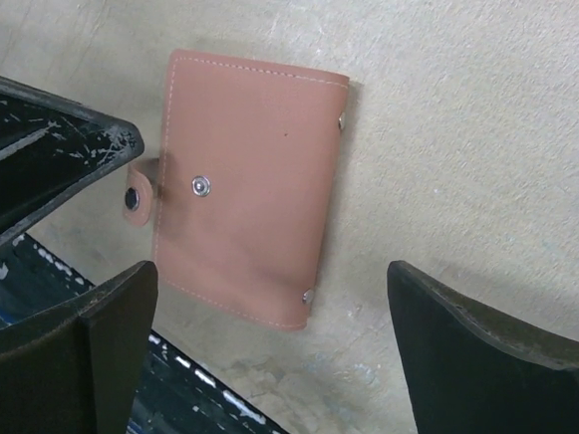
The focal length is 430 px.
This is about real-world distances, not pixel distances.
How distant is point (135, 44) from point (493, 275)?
186 millimetres

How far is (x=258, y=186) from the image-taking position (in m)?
0.174

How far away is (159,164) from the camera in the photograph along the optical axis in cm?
19.0

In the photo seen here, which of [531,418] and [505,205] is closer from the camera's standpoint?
[531,418]

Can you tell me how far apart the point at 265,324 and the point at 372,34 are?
4.85 inches

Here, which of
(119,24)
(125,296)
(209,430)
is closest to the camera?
(125,296)

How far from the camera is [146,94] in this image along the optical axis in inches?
8.10

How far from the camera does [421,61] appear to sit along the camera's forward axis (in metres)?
0.158

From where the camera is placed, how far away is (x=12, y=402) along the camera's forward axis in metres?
0.066

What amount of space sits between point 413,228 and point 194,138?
0.313 feet

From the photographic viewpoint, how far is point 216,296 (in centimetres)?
19.0

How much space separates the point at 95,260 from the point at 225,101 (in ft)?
0.426

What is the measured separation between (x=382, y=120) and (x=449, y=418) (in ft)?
0.352

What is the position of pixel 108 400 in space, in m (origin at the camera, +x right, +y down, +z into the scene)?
(-0.045, 0.046, 0.105)

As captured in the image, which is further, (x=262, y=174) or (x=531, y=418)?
(x=262, y=174)

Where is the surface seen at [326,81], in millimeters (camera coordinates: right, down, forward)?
(13, -48, 156)

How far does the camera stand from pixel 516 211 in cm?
15.5

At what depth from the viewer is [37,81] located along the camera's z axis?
0.760ft

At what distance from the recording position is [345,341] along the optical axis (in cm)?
19.0

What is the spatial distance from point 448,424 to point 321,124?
106 millimetres

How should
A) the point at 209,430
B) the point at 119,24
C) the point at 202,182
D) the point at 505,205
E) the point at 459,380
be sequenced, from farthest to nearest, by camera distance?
the point at 209,430, the point at 119,24, the point at 202,182, the point at 505,205, the point at 459,380

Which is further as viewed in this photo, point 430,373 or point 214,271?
point 214,271

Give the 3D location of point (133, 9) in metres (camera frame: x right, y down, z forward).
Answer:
(-0.073, -0.097, 0.200)
